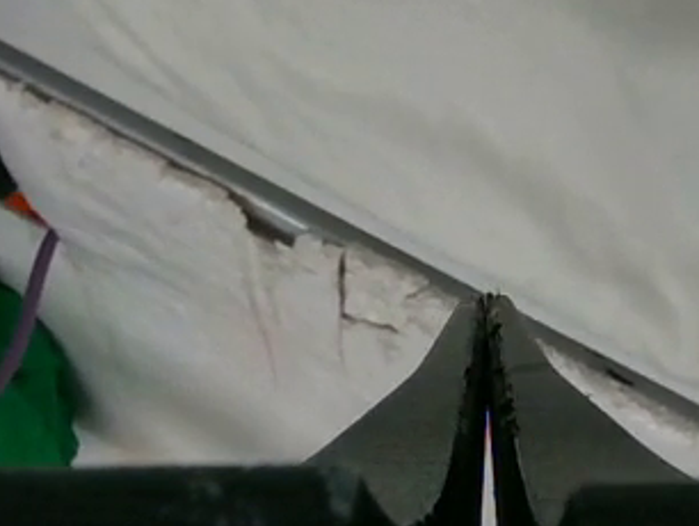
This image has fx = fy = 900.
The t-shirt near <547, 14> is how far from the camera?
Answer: 16.9 cm
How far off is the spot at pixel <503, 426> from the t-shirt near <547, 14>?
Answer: 10.2 cm
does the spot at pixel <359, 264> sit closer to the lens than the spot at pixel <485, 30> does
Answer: no
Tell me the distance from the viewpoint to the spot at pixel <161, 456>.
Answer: 63.1 cm
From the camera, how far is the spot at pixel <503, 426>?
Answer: 9.5 cm
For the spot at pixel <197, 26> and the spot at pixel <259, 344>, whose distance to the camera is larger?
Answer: the spot at pixel <259, 344>
